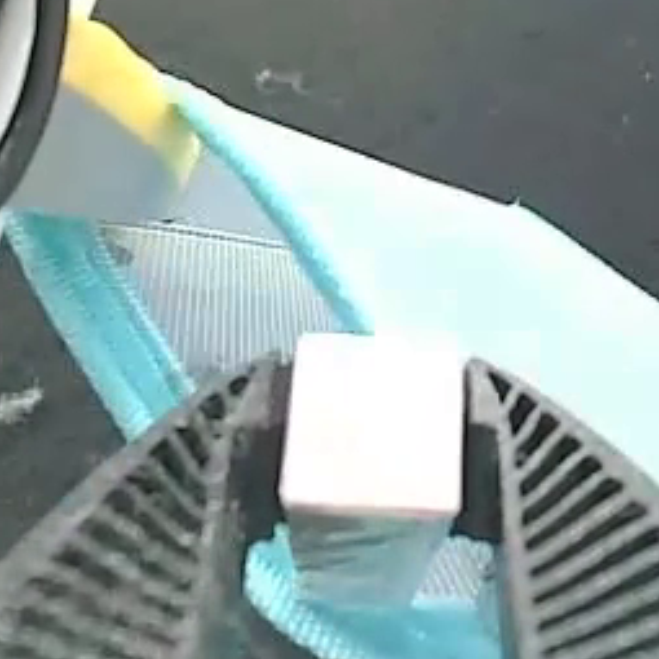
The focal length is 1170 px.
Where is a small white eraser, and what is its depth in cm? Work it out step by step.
Location: (373, 419)
Edges: (283, 465), (461, 473)
Apparent size = sqrt((461 - 283)^2 + (473 - 465)^2) = 178 px
Actual size ≈ 1.8 cm
Depth = focal length * actual size / apparent size = 1170 * 1.8 / 178 = 11.8 cm
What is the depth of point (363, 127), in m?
0.395
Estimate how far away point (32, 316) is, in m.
0.310
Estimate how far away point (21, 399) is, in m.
0.289
